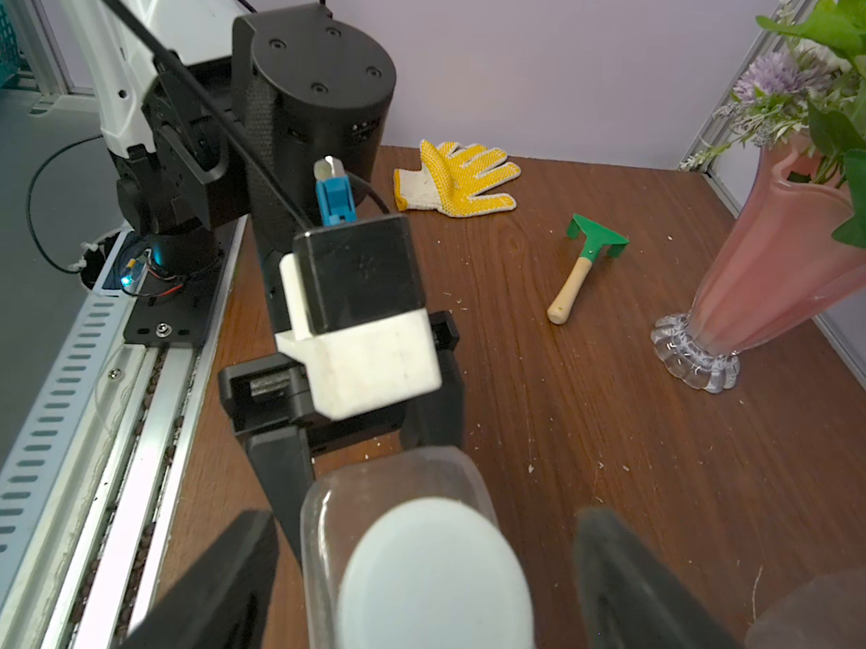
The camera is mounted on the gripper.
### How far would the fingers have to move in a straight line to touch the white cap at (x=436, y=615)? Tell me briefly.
The white cap at (x=436, y=615) is located 0.7 inches from the end effector's fingertips.

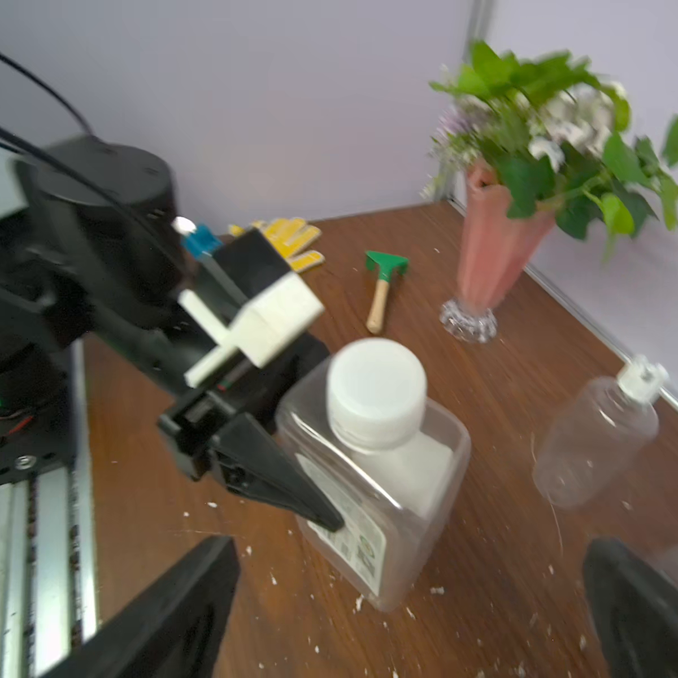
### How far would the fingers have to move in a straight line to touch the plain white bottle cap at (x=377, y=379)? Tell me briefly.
The plain white bottle cap at (x=377, y=379) is located 2.4 inches from the end effector's fingertips.

